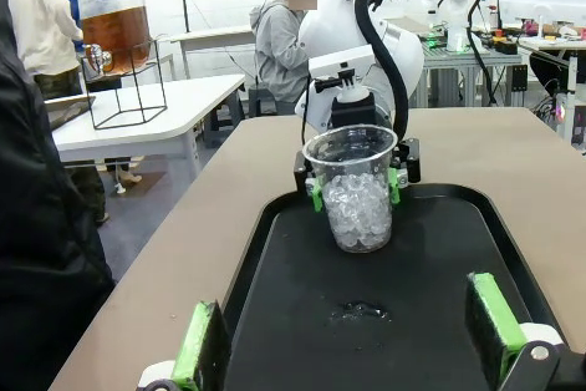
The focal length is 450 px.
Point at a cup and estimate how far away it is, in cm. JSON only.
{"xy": [347, 184], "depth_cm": 41.5}
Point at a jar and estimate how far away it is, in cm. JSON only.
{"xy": [112, 6], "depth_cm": 84.6}
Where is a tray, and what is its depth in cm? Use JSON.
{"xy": [352, 345], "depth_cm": 32.6}
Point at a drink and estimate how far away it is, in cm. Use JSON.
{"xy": [121, 31], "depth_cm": 87.3}
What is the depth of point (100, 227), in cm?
236.3
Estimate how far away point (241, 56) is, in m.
3.553
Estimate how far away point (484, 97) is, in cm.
248.6
